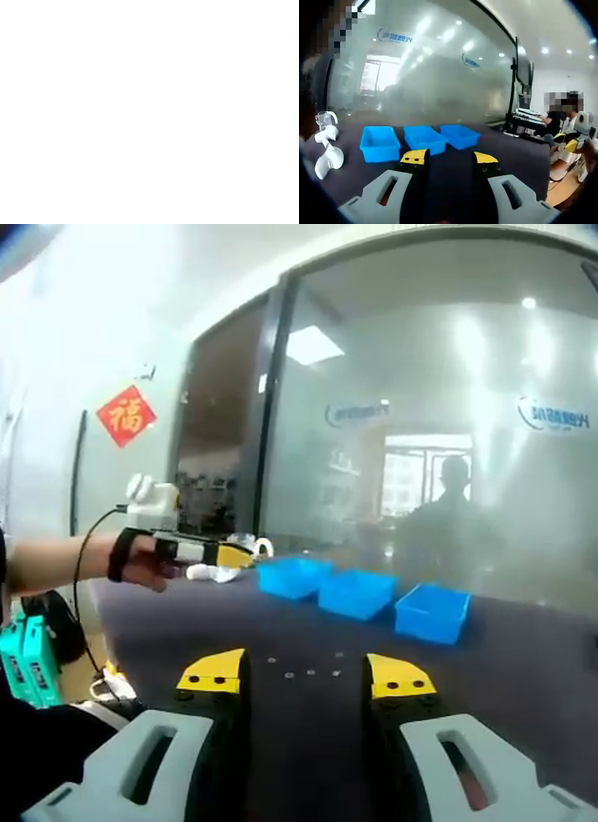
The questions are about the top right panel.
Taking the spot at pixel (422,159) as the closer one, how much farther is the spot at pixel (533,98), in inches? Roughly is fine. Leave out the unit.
97
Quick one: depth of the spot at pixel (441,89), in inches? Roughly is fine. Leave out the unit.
26
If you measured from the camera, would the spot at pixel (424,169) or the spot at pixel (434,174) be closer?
spot at pixel (424,169)
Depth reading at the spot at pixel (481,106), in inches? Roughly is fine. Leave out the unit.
38
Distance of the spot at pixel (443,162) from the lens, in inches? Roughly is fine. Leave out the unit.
11
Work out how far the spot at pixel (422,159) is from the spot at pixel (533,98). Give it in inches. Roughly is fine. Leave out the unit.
149
